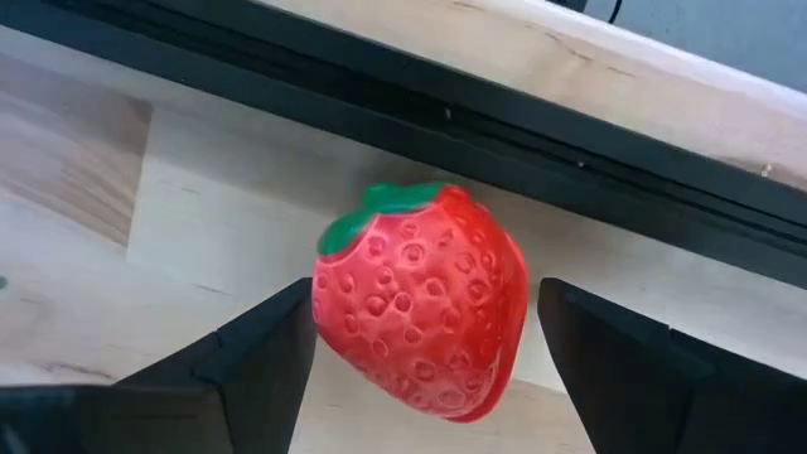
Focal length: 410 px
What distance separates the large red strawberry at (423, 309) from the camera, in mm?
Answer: The large red strawberry at (423, 309) sits about 72 millimetres away.
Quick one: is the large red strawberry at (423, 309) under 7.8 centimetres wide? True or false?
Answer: True
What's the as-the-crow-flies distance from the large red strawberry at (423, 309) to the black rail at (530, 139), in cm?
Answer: Close to 4.4 centimetres.
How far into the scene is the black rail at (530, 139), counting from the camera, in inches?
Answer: I'd estimate 3.5 inches.
